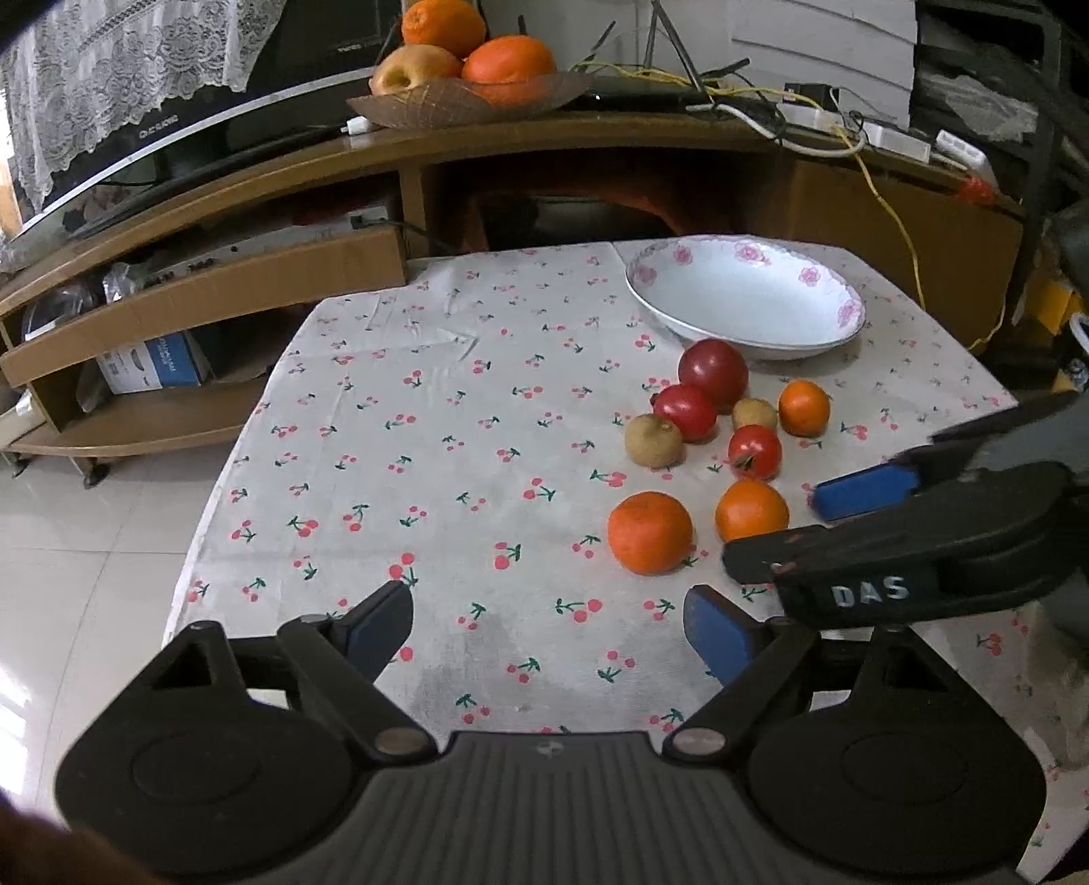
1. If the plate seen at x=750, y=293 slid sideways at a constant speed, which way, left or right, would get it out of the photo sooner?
Right.
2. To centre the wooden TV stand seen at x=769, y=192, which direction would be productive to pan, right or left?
Right.
